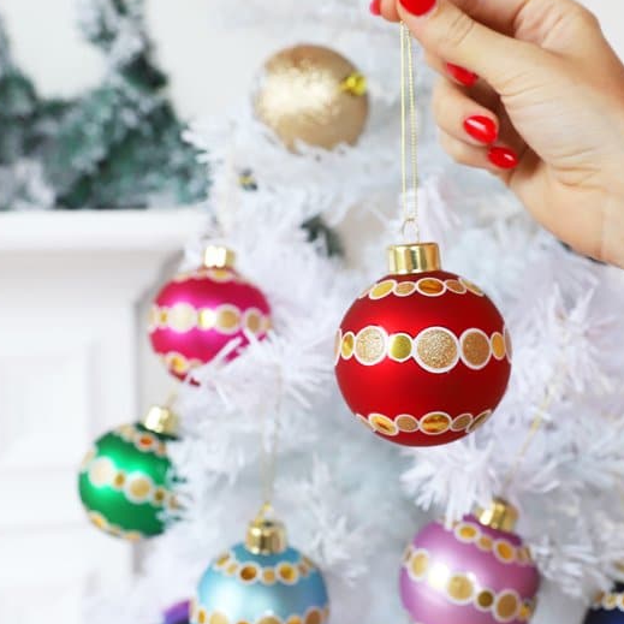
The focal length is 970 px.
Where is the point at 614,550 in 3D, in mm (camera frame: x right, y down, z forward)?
(236, 185, 749)

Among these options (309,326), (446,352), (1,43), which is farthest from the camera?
(1,43)

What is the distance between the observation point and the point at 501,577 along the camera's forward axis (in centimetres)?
69

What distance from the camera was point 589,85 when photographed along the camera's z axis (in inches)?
23.1

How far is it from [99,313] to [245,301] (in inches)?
19.9

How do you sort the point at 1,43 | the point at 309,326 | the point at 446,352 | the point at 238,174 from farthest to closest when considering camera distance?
the point at 1,43, the point at 238,174, the point at 309,326, the point at 446,352

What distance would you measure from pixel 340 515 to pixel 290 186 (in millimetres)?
297

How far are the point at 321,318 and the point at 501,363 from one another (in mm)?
267

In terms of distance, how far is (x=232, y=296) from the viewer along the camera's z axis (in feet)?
2.54

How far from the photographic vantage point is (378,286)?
53 cm

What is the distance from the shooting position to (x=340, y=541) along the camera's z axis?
771mm

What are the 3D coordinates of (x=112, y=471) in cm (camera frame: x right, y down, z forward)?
(-17, 14, 83)

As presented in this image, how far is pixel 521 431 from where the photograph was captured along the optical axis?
0.75m

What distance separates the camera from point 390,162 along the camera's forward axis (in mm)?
870

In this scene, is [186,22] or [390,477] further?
[186,22]

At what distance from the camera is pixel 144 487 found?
2.71 feet

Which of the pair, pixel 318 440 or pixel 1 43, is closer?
pixel 318 440

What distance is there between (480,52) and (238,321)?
0.30m

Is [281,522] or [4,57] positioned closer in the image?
[281,522]

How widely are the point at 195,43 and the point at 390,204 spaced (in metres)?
0.44

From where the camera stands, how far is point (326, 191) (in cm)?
87

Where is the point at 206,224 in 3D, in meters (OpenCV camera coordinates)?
(-0.11, -0.09, 1.03)

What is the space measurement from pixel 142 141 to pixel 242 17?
0.33 m
